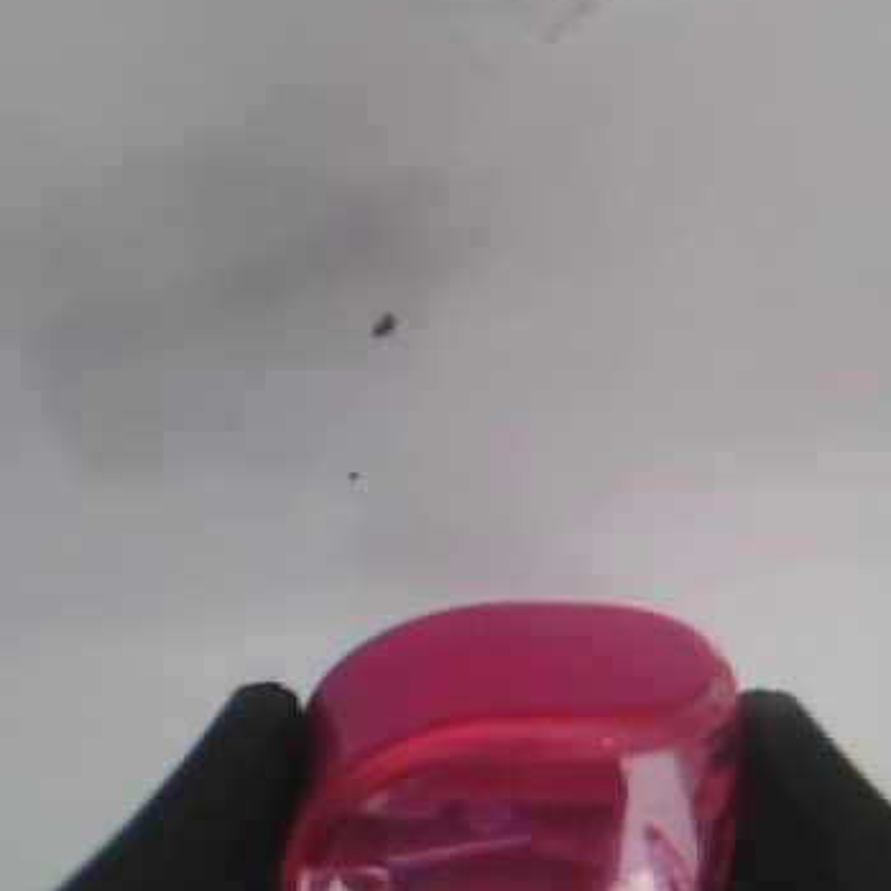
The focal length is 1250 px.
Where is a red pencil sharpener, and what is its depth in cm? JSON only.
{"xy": [516, 810], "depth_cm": 10.2}
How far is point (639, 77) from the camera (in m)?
0.123
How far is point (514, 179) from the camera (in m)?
0.128
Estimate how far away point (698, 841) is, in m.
0.105
